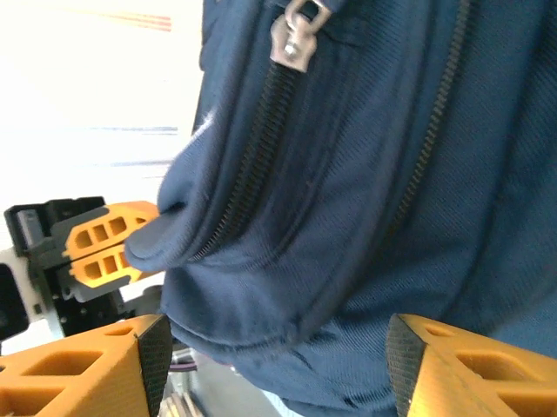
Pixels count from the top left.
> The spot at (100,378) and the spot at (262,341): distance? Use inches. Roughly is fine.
3 in
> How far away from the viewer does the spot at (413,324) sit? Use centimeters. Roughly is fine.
8 cm
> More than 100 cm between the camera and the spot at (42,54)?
No
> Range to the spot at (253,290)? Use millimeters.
123 mm
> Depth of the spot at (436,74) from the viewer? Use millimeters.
96 mm
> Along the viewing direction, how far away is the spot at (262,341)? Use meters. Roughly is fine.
0.12 m
